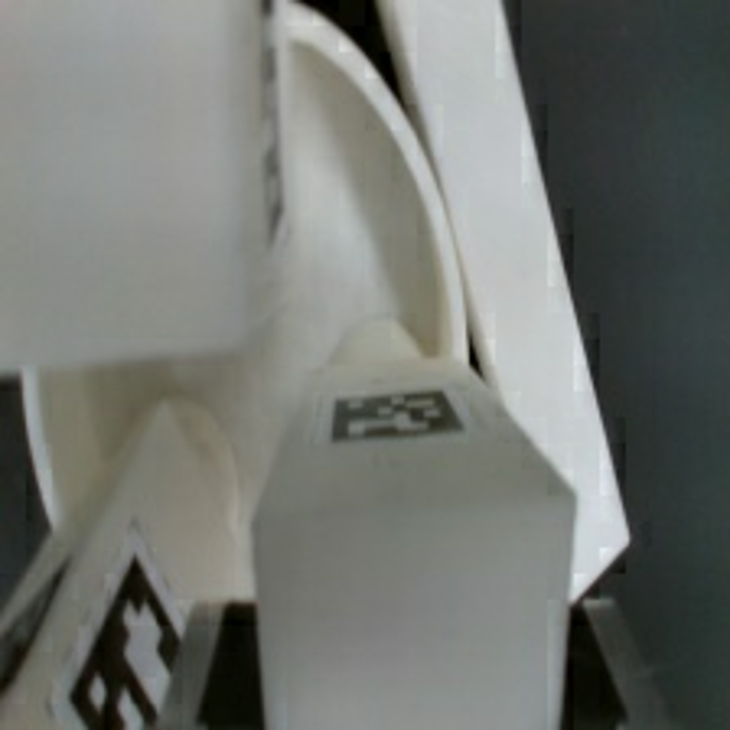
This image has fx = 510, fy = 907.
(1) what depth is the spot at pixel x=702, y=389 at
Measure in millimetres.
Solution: 161mm.
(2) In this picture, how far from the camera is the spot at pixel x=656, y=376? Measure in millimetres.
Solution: 159mm.
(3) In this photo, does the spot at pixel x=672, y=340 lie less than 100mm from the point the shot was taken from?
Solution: No.
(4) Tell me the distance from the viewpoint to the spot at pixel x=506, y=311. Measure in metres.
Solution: 0.121m.
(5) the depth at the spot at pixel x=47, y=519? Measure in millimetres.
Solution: 151mm.
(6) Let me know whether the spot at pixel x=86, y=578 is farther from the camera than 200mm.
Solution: No.
